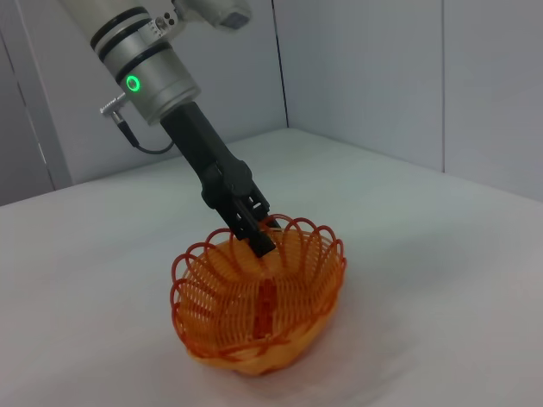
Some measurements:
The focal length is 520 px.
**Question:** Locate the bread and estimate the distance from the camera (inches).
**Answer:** bread not visible

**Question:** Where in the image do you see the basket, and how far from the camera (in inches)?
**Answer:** (261, 316), 15.7 inches

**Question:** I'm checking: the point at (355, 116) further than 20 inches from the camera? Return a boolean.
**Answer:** true

